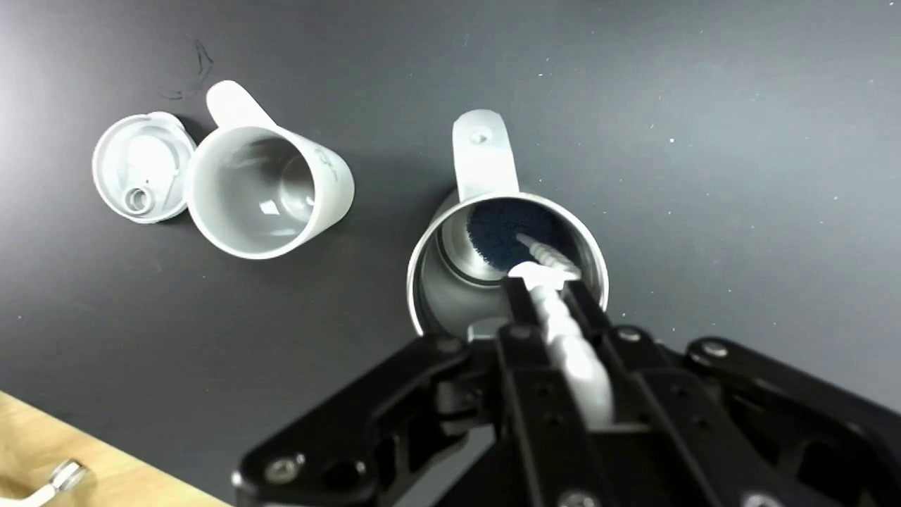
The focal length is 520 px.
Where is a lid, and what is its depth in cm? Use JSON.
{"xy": [145, 146], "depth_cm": 43.4}
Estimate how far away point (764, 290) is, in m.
0.45
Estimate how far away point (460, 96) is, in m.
0.43
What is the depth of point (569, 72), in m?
0.42
